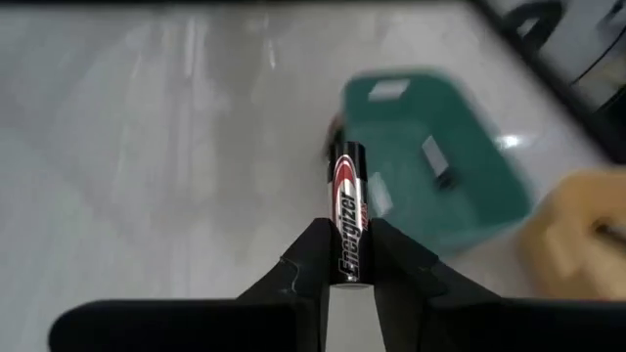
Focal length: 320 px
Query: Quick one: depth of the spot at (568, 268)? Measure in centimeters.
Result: roughly 20.1 centimeters
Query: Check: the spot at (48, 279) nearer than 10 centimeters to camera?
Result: no
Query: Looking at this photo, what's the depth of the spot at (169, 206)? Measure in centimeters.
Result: roughly 25.1 centimeters
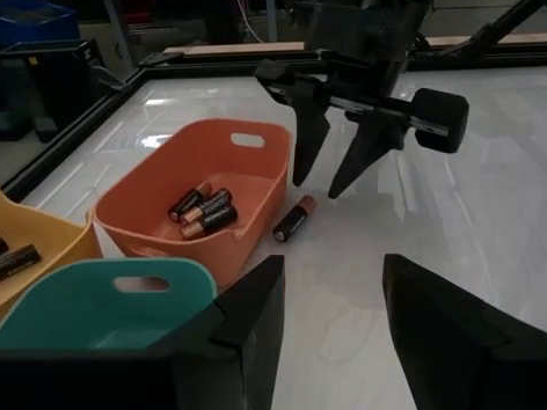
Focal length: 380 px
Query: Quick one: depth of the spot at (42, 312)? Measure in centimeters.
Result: roughly 20.8 centimeters
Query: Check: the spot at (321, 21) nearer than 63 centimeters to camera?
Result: yes
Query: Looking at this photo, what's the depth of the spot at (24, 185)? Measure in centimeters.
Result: roughly 39.3 centimeters
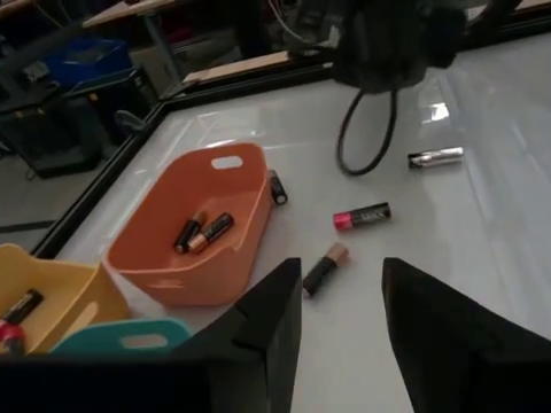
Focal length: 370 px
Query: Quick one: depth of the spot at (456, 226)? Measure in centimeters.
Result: roughly 28.4 centimeters
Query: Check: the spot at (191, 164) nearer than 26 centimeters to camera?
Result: no
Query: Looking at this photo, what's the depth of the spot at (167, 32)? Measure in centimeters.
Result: roughly 329.9 centimeters
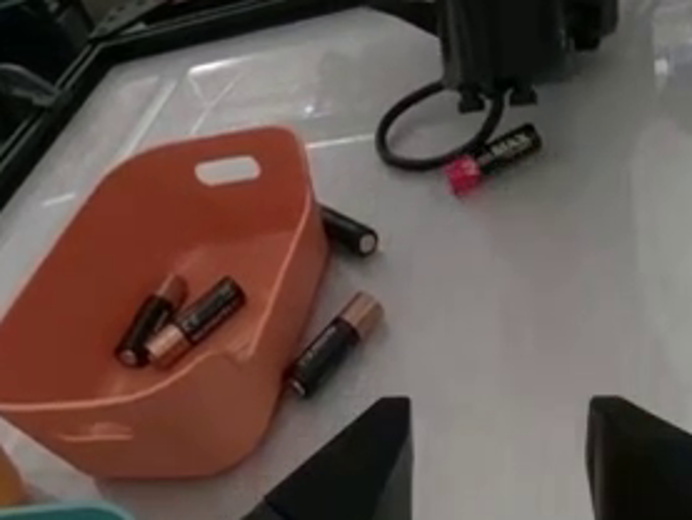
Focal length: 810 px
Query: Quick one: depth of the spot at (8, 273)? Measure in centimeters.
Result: roughly 47.4 centimeters
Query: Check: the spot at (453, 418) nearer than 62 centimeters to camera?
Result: yes
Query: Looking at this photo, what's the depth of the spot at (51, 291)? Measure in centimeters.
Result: roughly 34.5 centimeters
